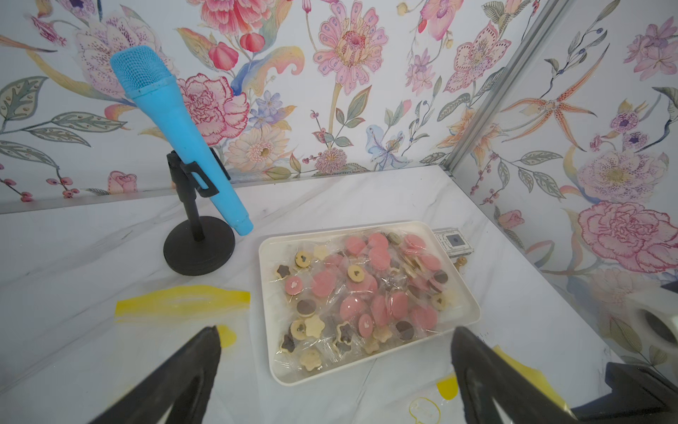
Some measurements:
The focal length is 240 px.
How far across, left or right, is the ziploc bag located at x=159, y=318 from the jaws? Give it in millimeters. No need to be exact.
Left: 255 millimetres.
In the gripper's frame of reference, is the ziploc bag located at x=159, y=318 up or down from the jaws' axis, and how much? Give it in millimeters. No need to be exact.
Down: 201 millimetres.
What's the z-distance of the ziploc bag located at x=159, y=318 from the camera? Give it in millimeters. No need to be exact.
342 millimetres.
